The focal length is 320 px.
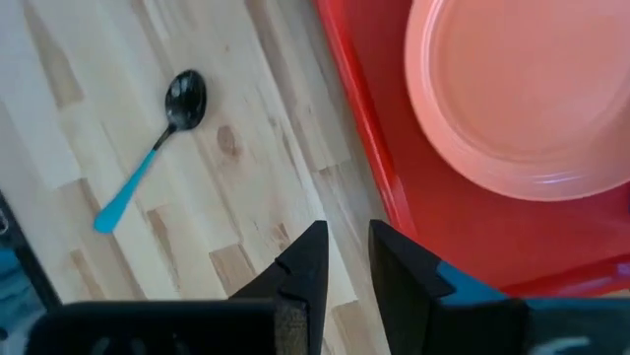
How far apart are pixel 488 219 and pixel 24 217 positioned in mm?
491

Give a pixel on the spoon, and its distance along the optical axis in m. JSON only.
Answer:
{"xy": [185, 101], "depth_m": 0.291}

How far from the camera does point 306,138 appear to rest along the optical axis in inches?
12.28

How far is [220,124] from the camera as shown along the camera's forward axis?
0.31 m

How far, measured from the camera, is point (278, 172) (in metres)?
0.32

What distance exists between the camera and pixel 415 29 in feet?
0.84

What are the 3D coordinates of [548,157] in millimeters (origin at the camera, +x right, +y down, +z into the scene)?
(209, -19, 289)

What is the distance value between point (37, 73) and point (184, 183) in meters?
0.18

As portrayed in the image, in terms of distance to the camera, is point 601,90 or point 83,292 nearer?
point 601,90

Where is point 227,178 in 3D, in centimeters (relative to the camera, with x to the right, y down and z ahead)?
(-9.4, 0.1, 32.4)

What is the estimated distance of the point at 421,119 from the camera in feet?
0.86

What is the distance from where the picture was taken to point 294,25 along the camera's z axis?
0.29 metres

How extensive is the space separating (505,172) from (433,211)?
0.240 feet

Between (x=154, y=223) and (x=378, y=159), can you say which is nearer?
(x=378, y=159)

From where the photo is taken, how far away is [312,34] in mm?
294

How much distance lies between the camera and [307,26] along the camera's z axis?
29.3 centimetres

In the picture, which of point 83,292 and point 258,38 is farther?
point 83,292

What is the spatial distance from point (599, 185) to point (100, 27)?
47.5cm
